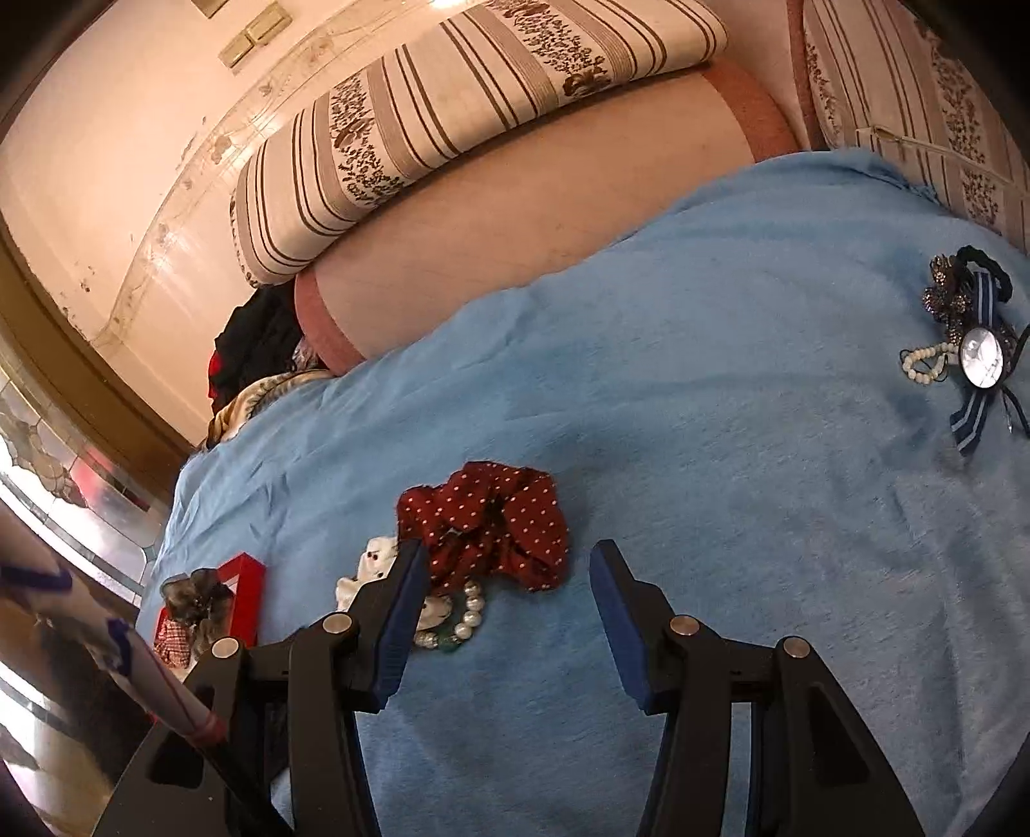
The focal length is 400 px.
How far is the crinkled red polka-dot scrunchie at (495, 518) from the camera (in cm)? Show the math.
Actual size ≈ 8.9 cm
Edge pixels: (398, 529), (565, 524)
Apparent size = sqrt((565 - 398)^2 + (529 - 524)^2) = 167 px
Distance from the camera = focal length * actual size / apparent size = 400 * 8.9 / 167 = 21.3 cm
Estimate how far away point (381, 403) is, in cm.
41.5
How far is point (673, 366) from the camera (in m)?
0.241
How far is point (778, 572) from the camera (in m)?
0.139
